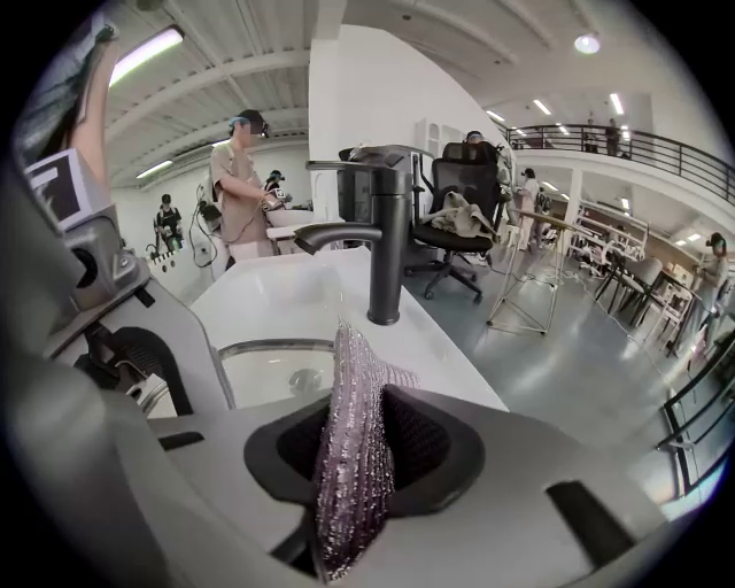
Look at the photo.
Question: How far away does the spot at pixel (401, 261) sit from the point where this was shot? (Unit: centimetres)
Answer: 19.2 centimetres.

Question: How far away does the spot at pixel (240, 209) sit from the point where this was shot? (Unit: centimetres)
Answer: 92.7 centimetres.

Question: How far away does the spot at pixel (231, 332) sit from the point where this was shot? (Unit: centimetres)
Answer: 21.3 centimetres.

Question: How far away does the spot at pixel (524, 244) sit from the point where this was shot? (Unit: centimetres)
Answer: 263.8 centimetres.

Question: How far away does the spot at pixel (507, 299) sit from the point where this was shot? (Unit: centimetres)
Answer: 115.7 centimetres.

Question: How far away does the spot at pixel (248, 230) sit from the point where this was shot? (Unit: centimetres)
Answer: 102.1 centimetres.

